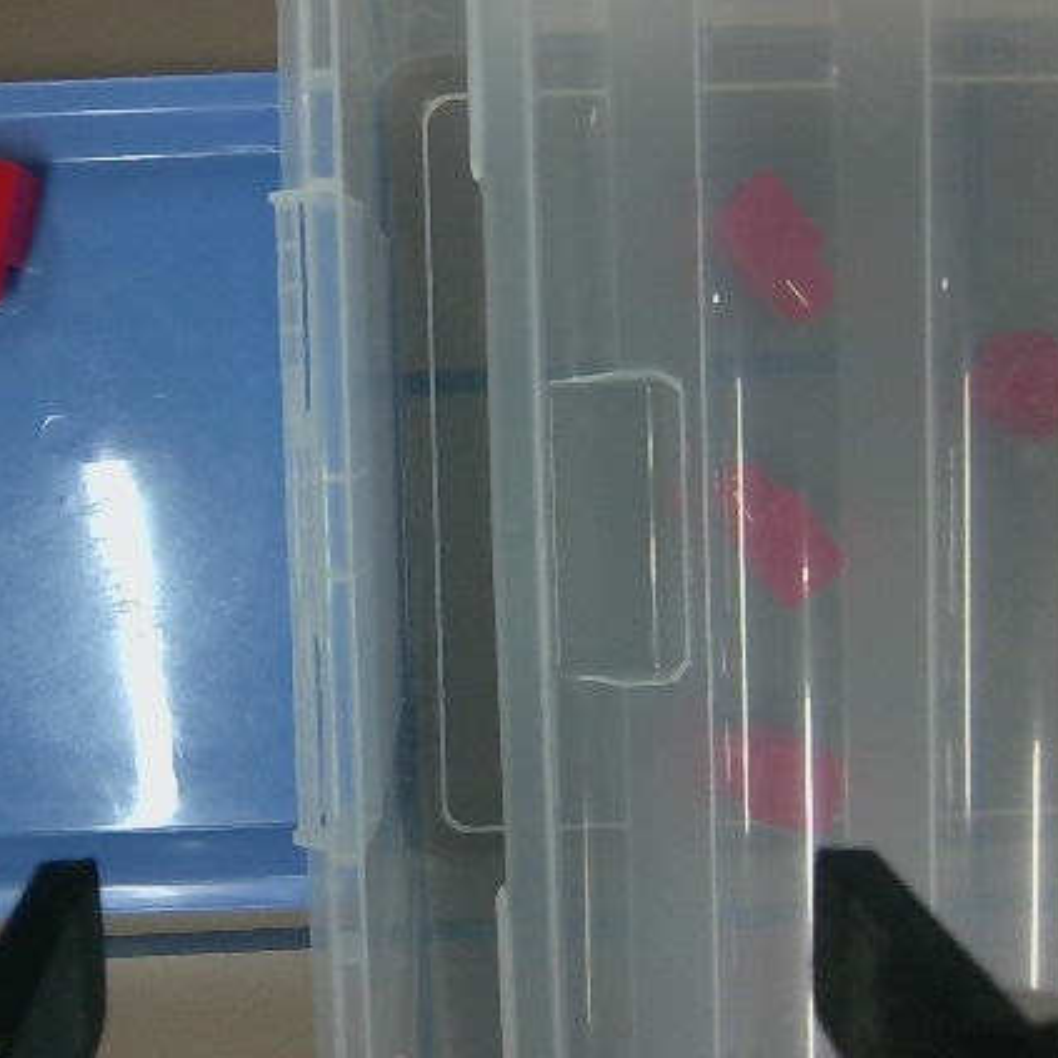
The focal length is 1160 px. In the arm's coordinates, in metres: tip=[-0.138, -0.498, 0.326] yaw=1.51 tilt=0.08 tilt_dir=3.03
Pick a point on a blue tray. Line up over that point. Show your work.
Blue tray: at (6, 611)
Spot straight below the gripper: (394, 579)
Gap right in the image ~ -0.165 m
Gap up in the image ~ -0.012 m
Image right, in the arm's axes = (cos(yaw), sin(yaw)) = (cos(1.51), sin(1.51)) = (0.061, 0.998)
Image up, in the arm's axes = (-sin(yaw), cos(yaw)) = (-0.998, 0.061)
Move = gap right * image right + gap up * image up = -0.165 * (0.061, 0.998) + (-0.012) * (-0.998, 0.061) = (0.002, -0.165) m
New position = tip + move = (-0.138, -0.498) + (0.002, -0.165) = (-0.136, -0.663) m
Distance to move = sqrt(0.002**2 + (-0.165)**2) = 0.165 m
Lined up before the move (within 0.02 m)? 0.165 >= 0.02, so no
